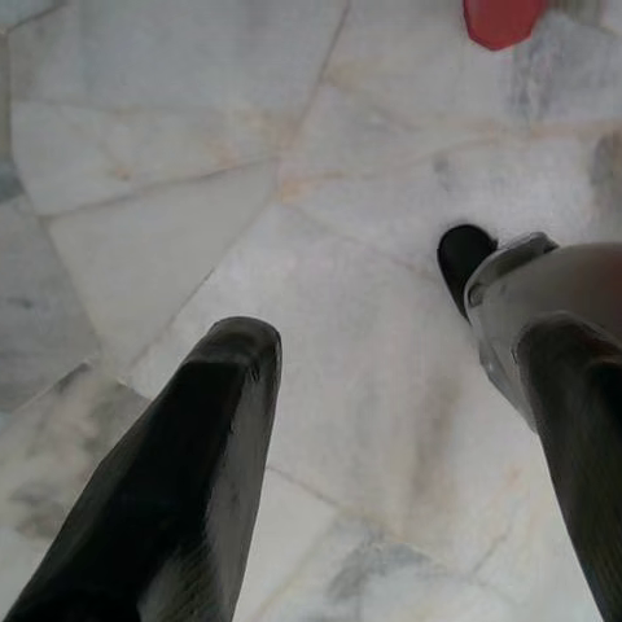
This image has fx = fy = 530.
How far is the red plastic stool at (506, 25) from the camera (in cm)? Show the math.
True size: about 7.1 cm
Opposite edges: (467, 25), (534, 25)
Size in the image = 534 - 467 = 67 px
Distance from the camera = focal length * true size / size in the image = 530 * 7.1 / 67 = 56.2 cm
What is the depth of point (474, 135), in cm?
59.4
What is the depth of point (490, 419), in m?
0.625
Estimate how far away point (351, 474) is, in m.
0.664
